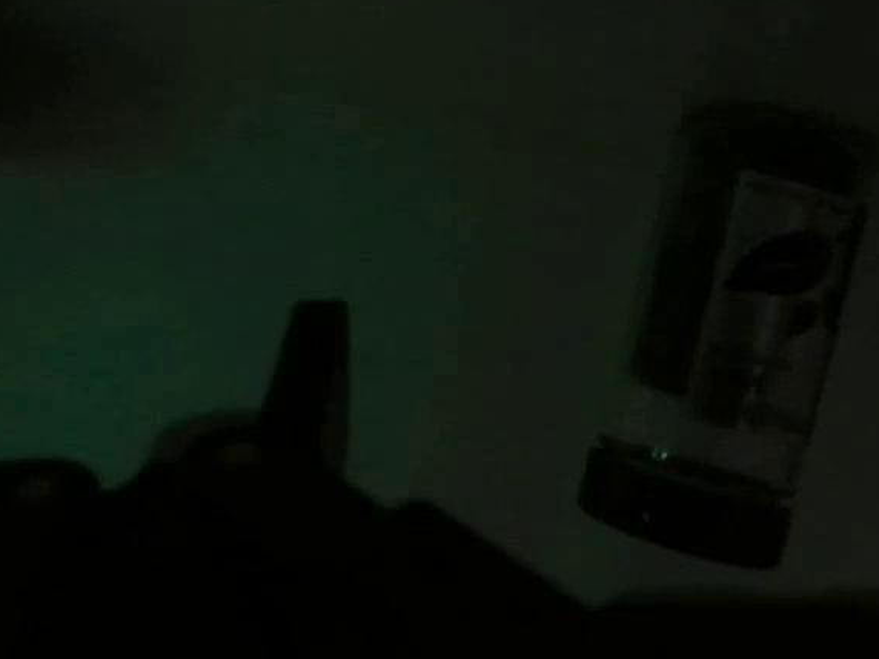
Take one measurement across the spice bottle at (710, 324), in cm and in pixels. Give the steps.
True span ≈ 3.8 cm
Edge pixels: (642, 307), (830, 354)
Span in pixels = √((830 - 642)² + (354 - 307)²) = 194 px
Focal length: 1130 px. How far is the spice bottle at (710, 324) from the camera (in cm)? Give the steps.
Depth = focal length × true span / span in pixels = 1130 × 3.8 / 194 = 22.1 cm
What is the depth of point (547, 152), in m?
0.362
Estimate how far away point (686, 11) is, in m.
0.182
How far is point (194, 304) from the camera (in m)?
0.381
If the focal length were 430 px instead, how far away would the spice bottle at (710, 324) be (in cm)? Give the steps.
Depth = focal length × true span / span in pixels = 430 × 3.8 / 194 = 8.4 cm
